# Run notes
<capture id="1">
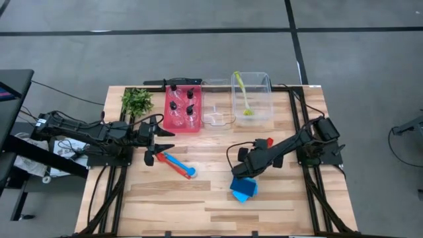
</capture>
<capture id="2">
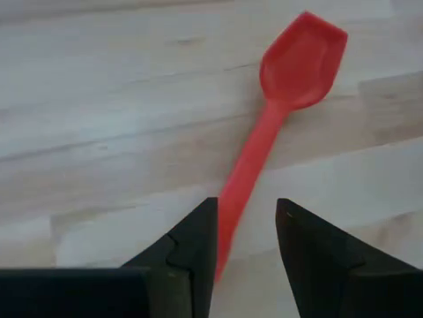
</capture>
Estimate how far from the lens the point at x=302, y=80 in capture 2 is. 15.0 centimeters.
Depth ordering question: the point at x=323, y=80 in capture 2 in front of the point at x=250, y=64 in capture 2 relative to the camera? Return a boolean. True
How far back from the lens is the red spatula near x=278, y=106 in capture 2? 15.3 centimeters.
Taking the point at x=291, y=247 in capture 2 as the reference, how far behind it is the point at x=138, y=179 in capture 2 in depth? 7.4 centimeters.
